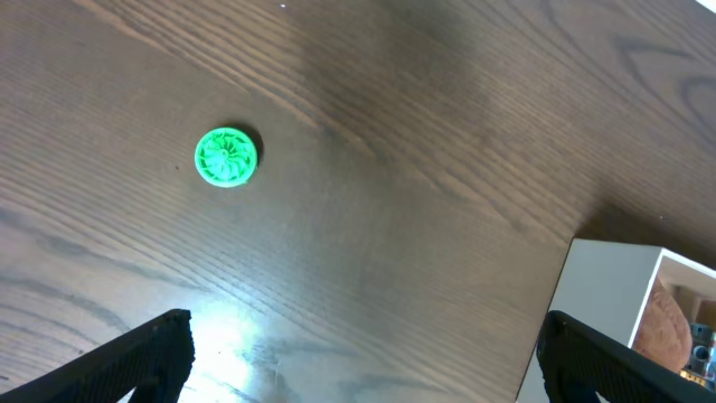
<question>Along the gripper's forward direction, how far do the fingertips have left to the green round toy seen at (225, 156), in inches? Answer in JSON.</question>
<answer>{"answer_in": 9.0}</answer>
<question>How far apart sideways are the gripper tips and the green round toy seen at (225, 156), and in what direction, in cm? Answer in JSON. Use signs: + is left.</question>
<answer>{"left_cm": 11.7}</answer>
